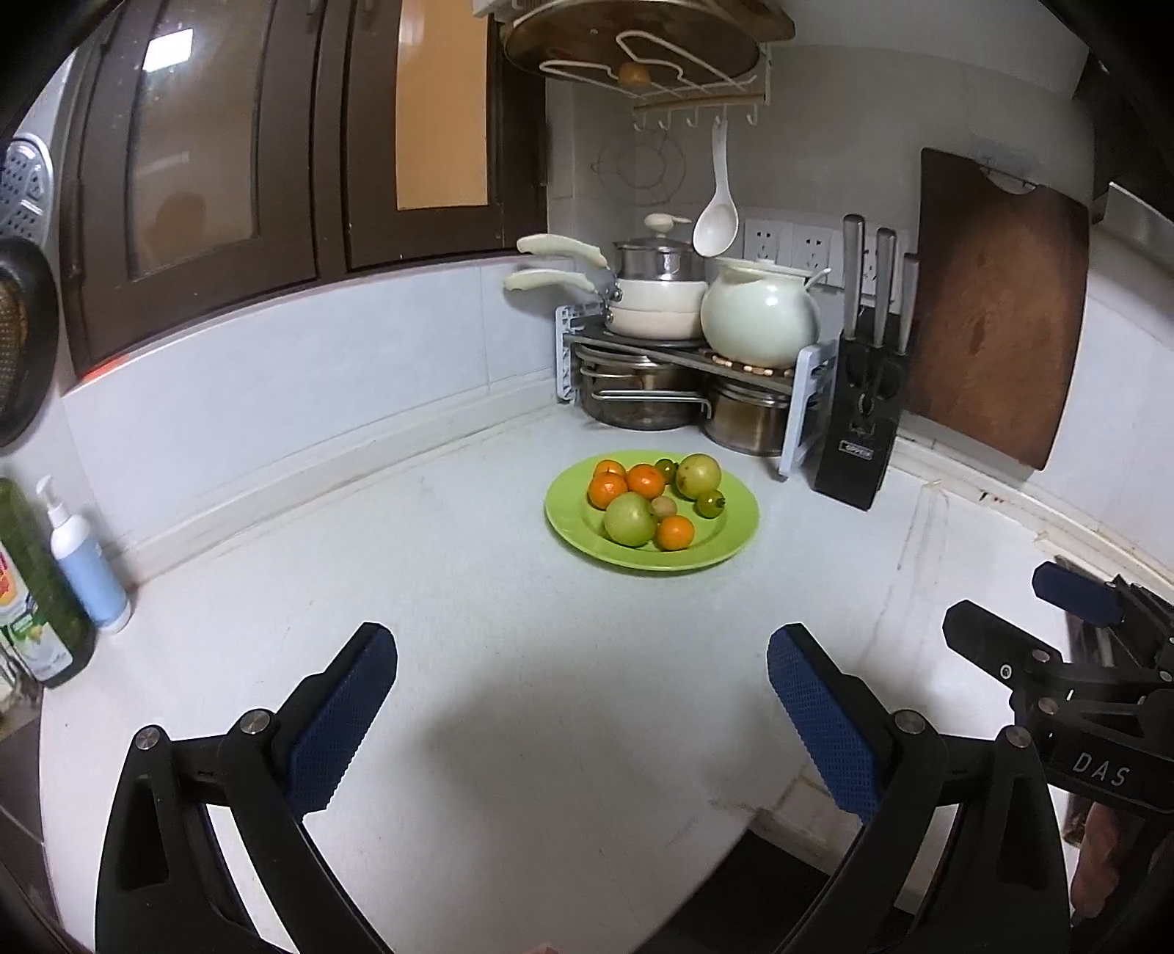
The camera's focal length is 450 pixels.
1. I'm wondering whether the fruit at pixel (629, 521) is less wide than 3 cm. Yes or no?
no
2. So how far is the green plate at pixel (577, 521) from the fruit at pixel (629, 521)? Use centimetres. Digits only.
6.5
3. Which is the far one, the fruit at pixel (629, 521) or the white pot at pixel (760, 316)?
white pot
